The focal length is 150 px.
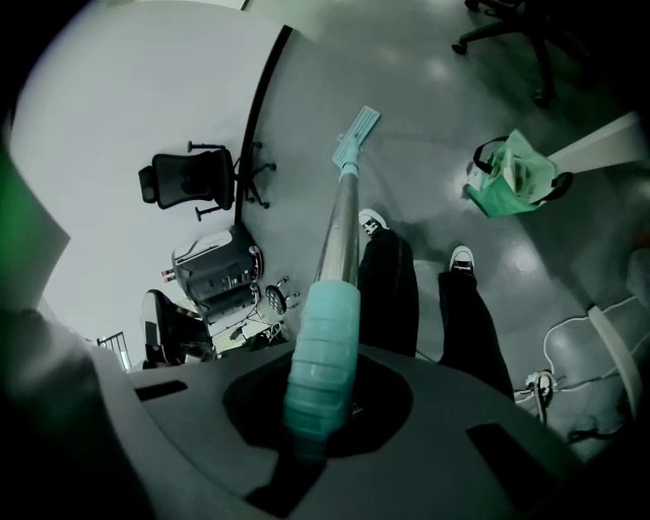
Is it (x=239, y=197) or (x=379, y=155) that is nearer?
(x=379, y=155)

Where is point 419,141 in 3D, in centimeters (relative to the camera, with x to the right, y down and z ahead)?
(41.0, -51.8, 49.6)

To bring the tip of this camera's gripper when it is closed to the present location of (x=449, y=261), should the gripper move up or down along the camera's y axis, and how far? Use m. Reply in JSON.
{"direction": "up", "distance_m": 0.055}

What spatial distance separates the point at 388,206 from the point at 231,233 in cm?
199.3

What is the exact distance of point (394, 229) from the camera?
28.34 inches

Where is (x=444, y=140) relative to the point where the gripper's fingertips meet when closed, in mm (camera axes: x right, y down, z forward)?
(495, -548, 324)

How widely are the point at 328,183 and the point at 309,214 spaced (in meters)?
0.287

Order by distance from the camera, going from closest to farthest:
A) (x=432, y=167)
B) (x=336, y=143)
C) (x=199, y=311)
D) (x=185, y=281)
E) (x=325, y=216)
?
(x=432, y=167) < (x=336, y=143) < (x=325, y=216) < (x=185, y=281) < (x=199, y=311)

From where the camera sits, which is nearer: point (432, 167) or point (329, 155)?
point (432, 167)

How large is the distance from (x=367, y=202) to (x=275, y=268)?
4.359ft

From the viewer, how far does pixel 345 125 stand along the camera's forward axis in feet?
2.241

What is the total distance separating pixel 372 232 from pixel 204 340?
74.0 centimetres

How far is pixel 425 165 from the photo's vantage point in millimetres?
525

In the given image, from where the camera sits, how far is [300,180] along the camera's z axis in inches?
41.33

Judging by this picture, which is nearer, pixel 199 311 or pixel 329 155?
pixel 329 155

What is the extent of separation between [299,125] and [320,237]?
844 mm

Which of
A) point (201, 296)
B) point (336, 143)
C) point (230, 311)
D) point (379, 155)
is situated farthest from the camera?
point (230, 311)

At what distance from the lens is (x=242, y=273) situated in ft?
6.067

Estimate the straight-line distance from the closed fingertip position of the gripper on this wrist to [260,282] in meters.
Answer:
2.415

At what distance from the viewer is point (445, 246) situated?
0.578 meters

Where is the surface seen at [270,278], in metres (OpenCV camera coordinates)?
(-0.714, 0.223, 1.964)

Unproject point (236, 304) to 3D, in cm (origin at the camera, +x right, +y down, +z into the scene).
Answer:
(-149.2, 71.2, 233.8)

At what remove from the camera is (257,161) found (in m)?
1.352

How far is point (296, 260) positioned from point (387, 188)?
3.257 ft

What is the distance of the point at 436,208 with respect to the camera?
55.9 cm

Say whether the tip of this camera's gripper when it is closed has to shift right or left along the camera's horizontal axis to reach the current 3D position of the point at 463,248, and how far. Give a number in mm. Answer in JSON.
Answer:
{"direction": "right", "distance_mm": 580}

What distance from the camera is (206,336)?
0.801 feet
